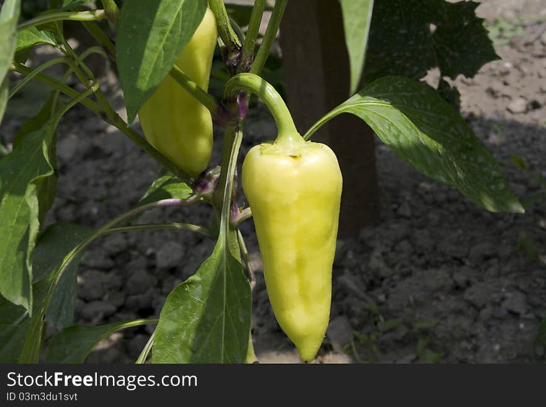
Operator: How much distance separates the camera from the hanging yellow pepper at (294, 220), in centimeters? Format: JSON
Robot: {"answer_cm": 53.5}
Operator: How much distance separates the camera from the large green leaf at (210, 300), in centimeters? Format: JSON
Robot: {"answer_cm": 56.7}
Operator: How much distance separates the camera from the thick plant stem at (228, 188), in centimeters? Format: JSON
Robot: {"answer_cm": 58.1}
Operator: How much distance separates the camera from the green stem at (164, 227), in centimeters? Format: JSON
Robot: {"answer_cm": 65.7}
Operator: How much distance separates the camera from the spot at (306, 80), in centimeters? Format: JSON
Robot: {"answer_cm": 88.5}
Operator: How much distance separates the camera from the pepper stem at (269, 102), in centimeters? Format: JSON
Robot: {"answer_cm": 54.1}
